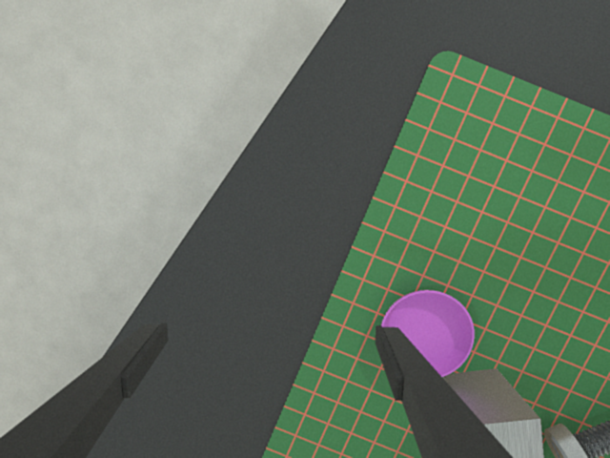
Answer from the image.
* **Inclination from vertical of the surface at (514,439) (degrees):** 90
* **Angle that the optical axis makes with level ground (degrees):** 82
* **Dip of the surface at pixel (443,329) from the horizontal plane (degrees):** 0
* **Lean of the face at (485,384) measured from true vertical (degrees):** 0
